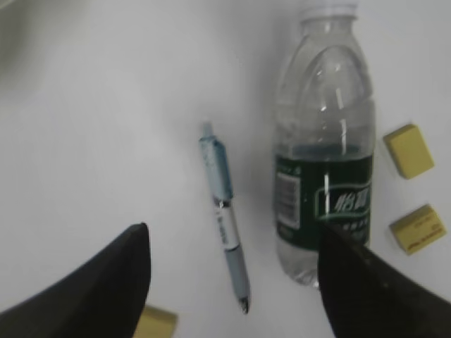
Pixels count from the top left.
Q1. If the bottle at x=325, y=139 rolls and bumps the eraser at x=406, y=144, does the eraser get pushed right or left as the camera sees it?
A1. right

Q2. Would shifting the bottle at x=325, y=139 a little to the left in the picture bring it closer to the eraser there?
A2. no

